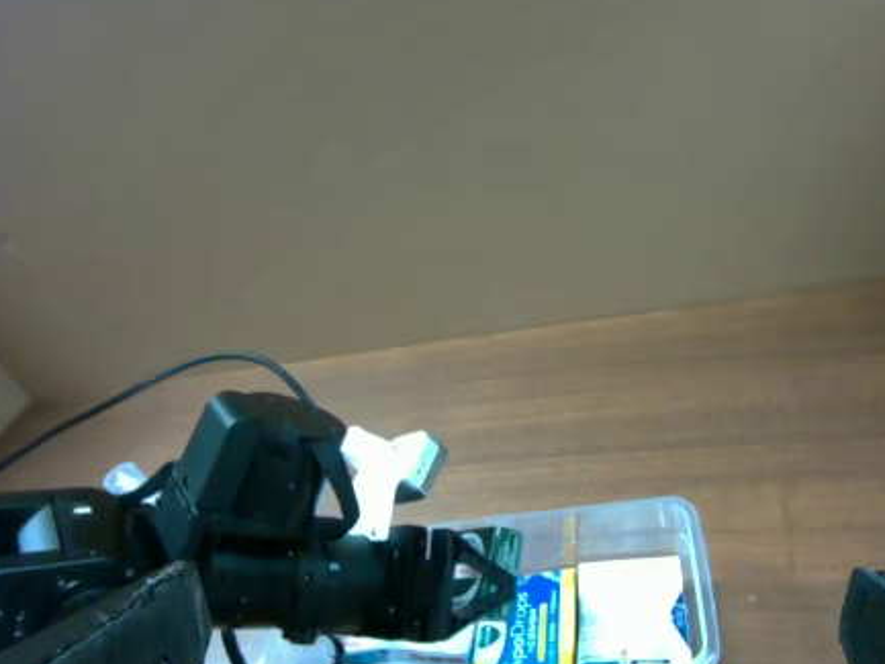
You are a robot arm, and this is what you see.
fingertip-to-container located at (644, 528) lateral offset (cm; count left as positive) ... -7.7
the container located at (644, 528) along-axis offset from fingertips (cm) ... 33.6
